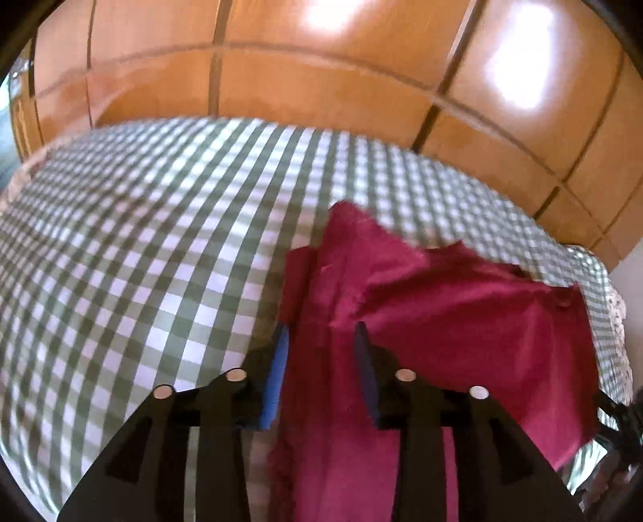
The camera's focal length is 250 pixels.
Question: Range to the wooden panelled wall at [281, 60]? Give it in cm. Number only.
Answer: 28.9

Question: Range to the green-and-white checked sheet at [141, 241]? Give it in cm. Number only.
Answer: 18.0

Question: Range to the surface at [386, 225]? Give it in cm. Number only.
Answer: 25.9

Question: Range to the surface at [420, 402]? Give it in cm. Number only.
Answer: 6.5

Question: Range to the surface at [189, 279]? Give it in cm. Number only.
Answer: 17.5

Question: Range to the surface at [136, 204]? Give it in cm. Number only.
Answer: 20.1

